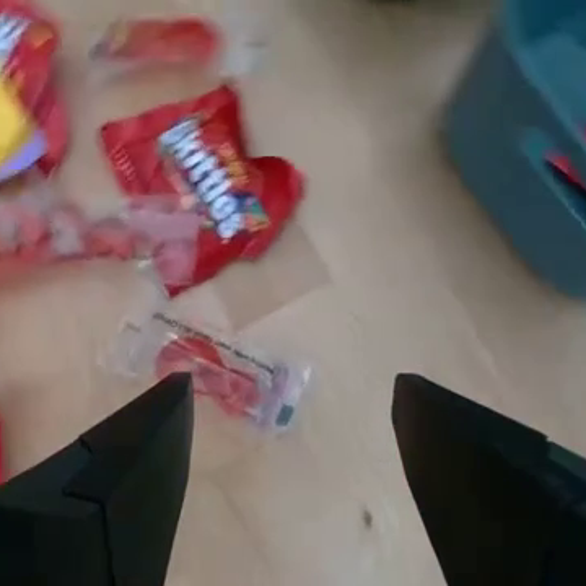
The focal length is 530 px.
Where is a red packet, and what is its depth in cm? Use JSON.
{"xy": [174, 147], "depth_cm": 22.2}
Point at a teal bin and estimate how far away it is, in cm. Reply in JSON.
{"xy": [570, 51], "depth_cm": 25.9}
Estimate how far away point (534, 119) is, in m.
0.176
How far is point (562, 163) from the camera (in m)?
0.177
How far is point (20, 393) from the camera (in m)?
0.208
